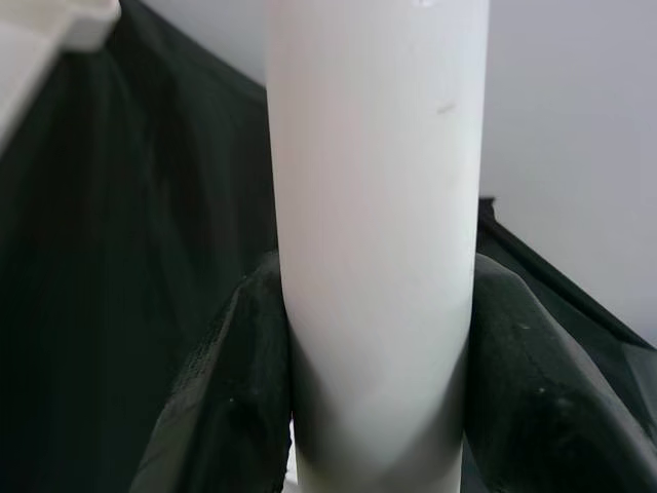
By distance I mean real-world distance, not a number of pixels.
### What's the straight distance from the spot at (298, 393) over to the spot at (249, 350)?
about 1.7 cm

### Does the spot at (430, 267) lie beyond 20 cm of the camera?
nope

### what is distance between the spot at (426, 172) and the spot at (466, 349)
about 3.0 cm

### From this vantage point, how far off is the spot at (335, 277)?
about 6.2 cm

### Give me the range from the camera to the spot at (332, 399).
about 6.7 cm

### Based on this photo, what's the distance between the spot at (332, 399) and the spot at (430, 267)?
about 2.6 cm

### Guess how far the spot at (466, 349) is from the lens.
about 6.9 cm

